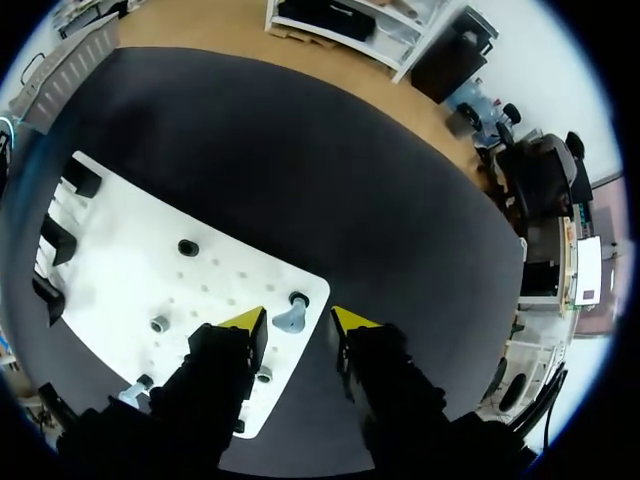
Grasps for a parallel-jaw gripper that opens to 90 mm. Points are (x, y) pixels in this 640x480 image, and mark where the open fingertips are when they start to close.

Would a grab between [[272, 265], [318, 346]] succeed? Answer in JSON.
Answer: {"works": true}

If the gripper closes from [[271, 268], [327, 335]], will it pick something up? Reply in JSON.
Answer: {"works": true}

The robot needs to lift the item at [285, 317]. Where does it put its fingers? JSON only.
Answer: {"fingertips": [[279, 284], [306, 334]]}

